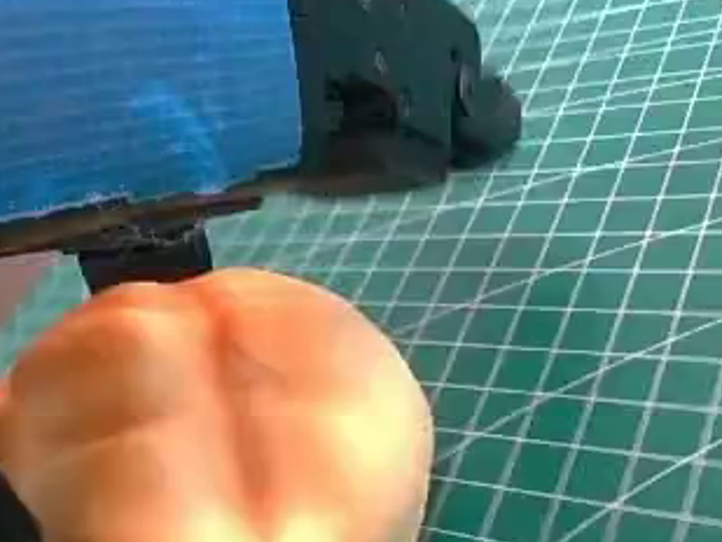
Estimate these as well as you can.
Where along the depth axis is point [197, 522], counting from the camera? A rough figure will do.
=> Roughly 11 cm.
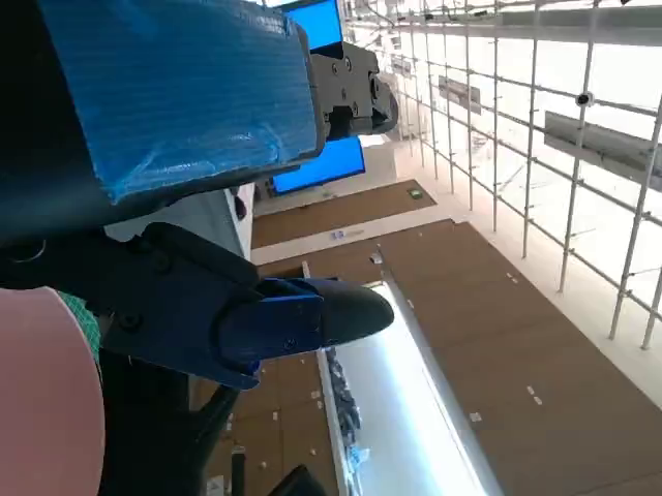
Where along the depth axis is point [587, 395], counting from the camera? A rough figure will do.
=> Roughly 205 cm.
